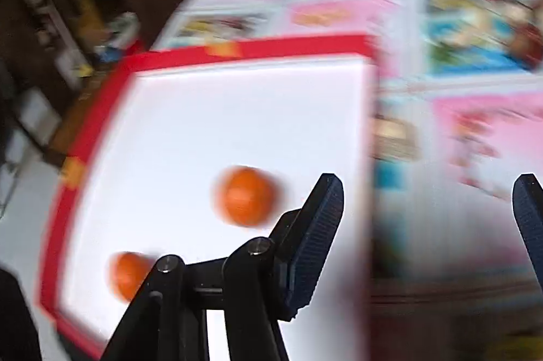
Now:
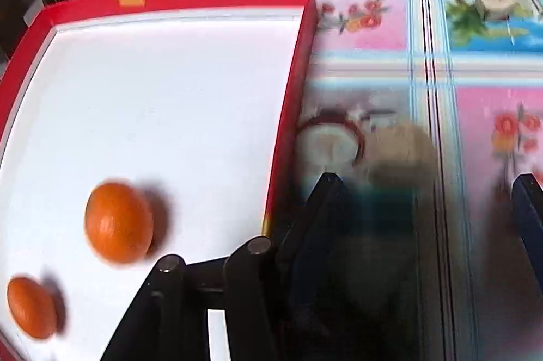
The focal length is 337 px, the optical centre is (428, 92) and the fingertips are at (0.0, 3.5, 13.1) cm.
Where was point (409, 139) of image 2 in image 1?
[402, 135]
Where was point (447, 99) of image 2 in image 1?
[428, 107]
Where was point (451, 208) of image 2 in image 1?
[431, 175]
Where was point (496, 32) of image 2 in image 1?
[462, 60]
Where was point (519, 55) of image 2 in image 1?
[480, 74]
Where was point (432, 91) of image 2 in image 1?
[417, 103]
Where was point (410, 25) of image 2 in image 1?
[401, 61]
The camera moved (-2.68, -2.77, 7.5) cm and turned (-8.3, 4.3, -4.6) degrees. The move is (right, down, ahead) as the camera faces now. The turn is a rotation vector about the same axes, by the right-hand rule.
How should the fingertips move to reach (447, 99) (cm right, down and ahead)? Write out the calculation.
Same point in image 1: (428, 107)
Lens distortion: small
Corrected for the turn = (428, 107) rotated by (8.3, -4.3, 4.6) degrees = (403, 57)
Shift in x = 403 − 447 = -44 px
Pixels from centre = 403 − 428 = -25 px
Depth = (focal length × move right − pixels from centre × move ahead) / shift = (337 × (-2.68) − (-25) × 7.5) / (-44) = (-903.16 − (-187.5)) / (-44) = -715.66 / (-44) = 16.3 cm
Right of the camera = (x − centre x) × depth / focal length = (447 − 428) × 16.3 / 337 = 0.9 cm
Down from the camera = (y − centre y) × depth / focal length = (99 − 92) × 16.3 / 337 = 0.3 cm
Offset = (right, down, depth) − fingertips = (0.9, 0.3, 16.3) − (0.0, 3.5, 13.1) = (0.9, -3.2, 3.2) cm
Between the fingers? no
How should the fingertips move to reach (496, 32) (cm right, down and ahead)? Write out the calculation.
Same point in image 1: (462, 60)
Lens distortion: small
Corrected for the turn = (462, 60) rotated by (8.3, -4.3, 4.6) degrees = (442, 12)
Shift in x = 442 − 496 = -54 px
Pixels from centre = 442 − 428 = 14 px
Depth = (focal length × move right − pixels from centre × move ahead) / shift = (337 × (-2.68) − 14 × 7.5) / (-54) = (-903.16 − 105) / (-54) = -1008.16 / (-54) = 18.7 cm
Right of the camera = (x − centre x) × depth / focal length = (496 − 428) × 18.7 / 337 = 3.8 cm
Down from the camera = (y − centre y) × depth / focal length = (32 − 92) × 18.7 / 337 = -3.3 cm
Offset = (right, down, depth) − fingertips = (3.8, -3.3, 18.7) − (0.0, 3.5, 13.1) = (3.8, -6.8, 5.6) cm
Between the fingers? no
